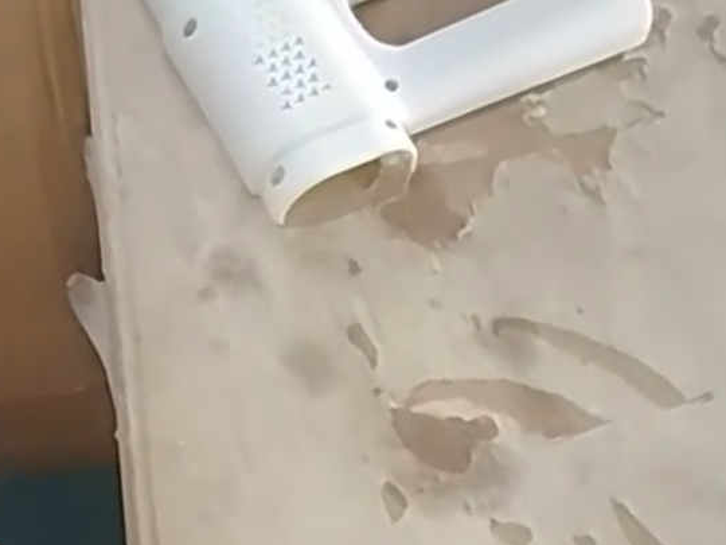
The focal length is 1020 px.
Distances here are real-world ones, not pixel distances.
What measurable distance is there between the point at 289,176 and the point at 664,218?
15.2 cm

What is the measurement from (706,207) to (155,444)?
0.777 ft

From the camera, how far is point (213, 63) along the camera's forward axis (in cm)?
41.3

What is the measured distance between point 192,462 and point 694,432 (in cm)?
18.4

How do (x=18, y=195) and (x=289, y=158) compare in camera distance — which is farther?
(x=18, y=195)

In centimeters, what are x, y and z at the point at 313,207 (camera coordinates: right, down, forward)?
(-2.0, -2.6, 41.4)

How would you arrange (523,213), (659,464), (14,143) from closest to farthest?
(659,464) < (523,213) < (14,143)

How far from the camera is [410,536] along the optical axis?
361 mm

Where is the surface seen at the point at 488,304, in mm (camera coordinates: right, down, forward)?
(48, 13, 401)

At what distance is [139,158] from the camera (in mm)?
421

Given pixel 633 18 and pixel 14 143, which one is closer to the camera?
pixel 633 18

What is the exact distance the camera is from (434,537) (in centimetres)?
36.2

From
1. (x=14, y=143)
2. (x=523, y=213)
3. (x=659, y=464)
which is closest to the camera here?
(x=659, y=464)

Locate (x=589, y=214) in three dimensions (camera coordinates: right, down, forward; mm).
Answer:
(90, -23, 416)

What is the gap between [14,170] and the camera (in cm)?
49.7

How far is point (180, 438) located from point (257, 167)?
0.361 ft

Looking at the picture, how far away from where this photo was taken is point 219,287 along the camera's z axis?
401mm

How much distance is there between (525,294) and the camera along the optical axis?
40.2 cm

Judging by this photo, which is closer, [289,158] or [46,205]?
[289,158]

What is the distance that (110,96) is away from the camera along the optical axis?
1.423 ft

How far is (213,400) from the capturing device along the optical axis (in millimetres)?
380

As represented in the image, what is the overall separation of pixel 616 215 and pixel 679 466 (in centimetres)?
10.3

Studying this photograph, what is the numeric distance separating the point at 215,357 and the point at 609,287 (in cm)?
15.5
